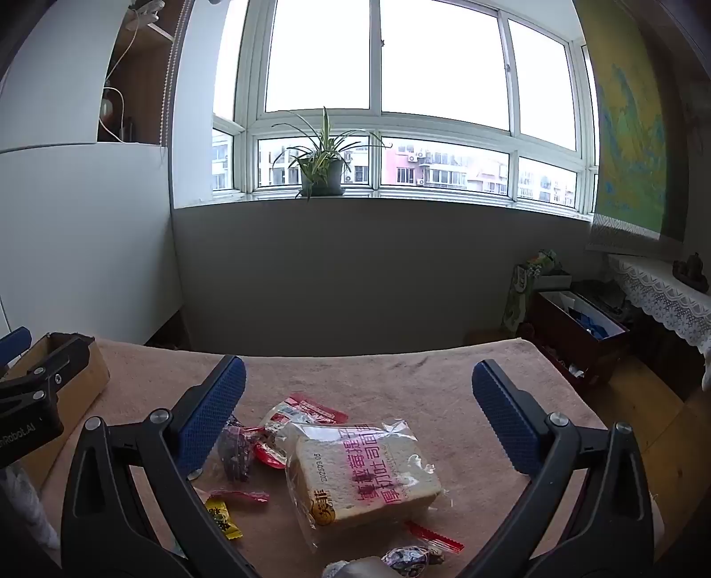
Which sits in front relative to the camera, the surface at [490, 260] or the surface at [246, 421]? The surface at [246, 421] is the nearer one.
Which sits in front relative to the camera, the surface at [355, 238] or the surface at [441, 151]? The surface at [355, 238] is the nearer one.
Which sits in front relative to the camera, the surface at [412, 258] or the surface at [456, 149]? The surface at [412, 258] is the nearer one.
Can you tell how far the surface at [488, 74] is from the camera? Close to 121.7 centimeters.
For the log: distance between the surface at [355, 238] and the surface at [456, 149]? About 109.5 centimeters, straight-line.
